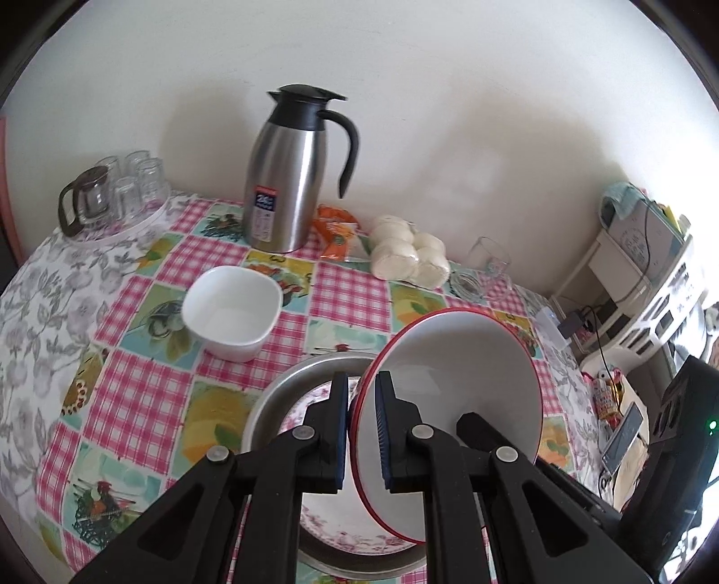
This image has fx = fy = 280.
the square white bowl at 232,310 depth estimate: 13.6 in
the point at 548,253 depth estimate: 24.9 in
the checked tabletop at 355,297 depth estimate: 17.1 in
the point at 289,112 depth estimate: 11.9 in
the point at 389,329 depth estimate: 16.2 in
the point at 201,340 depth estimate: 10.0 in
